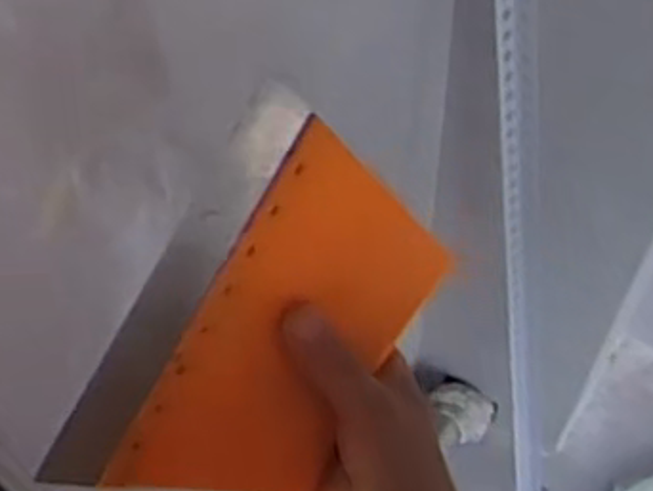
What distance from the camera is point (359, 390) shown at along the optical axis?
1.514 ft

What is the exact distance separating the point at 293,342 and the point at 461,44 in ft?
1.802

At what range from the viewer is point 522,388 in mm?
1155

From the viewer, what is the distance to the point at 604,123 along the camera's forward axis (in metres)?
0.907

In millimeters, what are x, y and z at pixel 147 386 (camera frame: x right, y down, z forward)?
(-69, 54, 436)

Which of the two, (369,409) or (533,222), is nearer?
(369,409)

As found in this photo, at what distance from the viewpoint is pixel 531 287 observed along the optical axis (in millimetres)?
1034

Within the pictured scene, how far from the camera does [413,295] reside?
0.480 meters

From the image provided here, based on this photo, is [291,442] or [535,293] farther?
[535,293]

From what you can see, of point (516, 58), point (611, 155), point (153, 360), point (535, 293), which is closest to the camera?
point (153, 360)

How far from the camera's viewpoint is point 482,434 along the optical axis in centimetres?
148.9

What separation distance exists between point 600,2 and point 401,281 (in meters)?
0.426

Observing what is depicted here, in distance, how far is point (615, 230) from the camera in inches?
39.54

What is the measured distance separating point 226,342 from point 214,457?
0.048 m

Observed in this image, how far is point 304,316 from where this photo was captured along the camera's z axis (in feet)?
1.486

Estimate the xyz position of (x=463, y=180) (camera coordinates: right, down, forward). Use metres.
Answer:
(0.129, -0.061, 1.076)

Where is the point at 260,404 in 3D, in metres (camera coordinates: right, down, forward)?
(-0.027, 0.064, 0.456)

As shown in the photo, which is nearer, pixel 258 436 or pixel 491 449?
pixel 258 436

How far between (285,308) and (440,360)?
108.1 cm

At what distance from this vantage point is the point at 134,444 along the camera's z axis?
442mm

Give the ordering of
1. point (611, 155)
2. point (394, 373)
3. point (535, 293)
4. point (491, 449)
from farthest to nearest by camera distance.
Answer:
1. point (491, 449)
2. point (535, 293)
3. point (611, 155)
4. point (394, 373)

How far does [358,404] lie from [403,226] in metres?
0.075

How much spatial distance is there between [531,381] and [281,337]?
2.360ft
